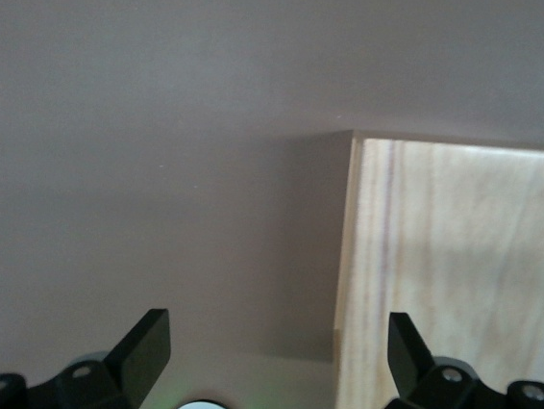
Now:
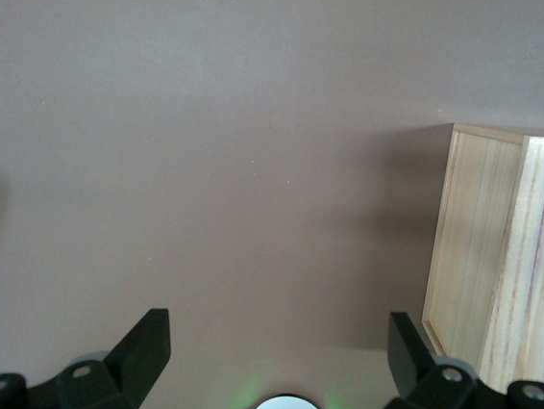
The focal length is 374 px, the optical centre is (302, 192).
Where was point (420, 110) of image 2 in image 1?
[320, 116]
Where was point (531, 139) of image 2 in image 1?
[366, 141]
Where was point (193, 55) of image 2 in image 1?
[102, 64]
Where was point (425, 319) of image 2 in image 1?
[335, 327]
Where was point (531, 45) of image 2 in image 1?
[427, 51]
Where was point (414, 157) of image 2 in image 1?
[317, 163]
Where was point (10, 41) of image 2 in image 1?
out of view
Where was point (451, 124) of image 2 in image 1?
[350, 131]
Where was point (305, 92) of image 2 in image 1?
[207, 99]
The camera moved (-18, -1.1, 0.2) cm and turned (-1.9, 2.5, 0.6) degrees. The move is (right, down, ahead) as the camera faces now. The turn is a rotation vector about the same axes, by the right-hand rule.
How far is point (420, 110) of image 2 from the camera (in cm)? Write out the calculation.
In image 1: (320, 116)
Lens distortion: small
Without the rotation = (320, 116) rotated by (1.9, -2.5, -0.6) degrees = (303, 103)
Shift in x = 303 - 420 = -117 px
Pixels from centre = 303 - 302 = 1 px
Depth = (focal length * move right - pixels from centre * move ahead) / shift = (374 * (-18) - 1 * 0.2) / (-117) = (-6732 - 0.2) / (-117) = -6732.2 / (-117) = 57.5 cm
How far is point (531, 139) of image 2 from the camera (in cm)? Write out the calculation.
In image 1: (366, 141)
Lens distortion: small
Without the rotation = (366, 141) rotated by (1.9, -2.5, -0.6) degrees = (349, 128)
Shift in x = 349 - 531 = -182 px
Pixels from centre = 349 - 302 = 47 px
Depth = (focal length * move right - pixels from centre * move ahead) / shift = (374 * (-18) - 47 * 0.2) / (-182) = (-6732 - 9.4) / (-182) = -6741.4 / (-182) = 37.0 cm
